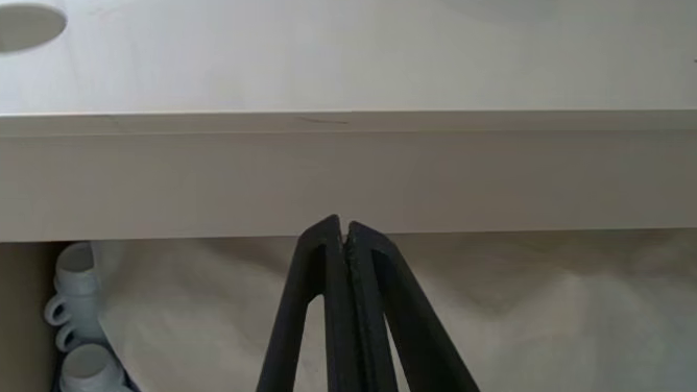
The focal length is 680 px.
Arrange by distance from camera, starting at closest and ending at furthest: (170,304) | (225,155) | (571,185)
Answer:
1. (225,155)
2. (571,185)
3. (170,304)

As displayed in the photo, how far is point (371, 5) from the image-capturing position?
52.8cm

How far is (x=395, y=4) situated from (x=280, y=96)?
158 millimetres

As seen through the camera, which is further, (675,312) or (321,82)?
(675,312)

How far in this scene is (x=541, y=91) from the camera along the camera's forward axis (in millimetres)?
443

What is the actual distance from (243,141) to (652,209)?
28.9 cm

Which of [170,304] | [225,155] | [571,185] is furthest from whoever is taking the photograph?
[170,304]

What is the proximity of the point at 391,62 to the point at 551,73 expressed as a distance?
0.102 m

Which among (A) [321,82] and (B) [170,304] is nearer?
(A) [321,82]

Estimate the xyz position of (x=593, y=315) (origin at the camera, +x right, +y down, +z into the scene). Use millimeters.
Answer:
(253, 124, 719)

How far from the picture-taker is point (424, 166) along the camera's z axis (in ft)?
1.457

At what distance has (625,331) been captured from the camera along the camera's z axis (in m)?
0.739

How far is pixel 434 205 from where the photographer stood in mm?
470

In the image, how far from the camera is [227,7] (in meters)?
0.511

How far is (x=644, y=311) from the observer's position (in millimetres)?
741

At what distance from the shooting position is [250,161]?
426mm

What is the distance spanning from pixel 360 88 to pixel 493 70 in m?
0.091

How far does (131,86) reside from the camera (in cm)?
41.9

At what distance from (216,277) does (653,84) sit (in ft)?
1.451

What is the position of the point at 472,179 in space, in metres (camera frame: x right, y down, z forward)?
(0.080, -0.010, 0.457)

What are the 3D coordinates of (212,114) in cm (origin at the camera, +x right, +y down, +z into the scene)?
(-8.0, -4.8, 40.2)

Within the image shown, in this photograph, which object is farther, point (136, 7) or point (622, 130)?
point (136, 7)

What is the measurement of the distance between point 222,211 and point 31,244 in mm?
366
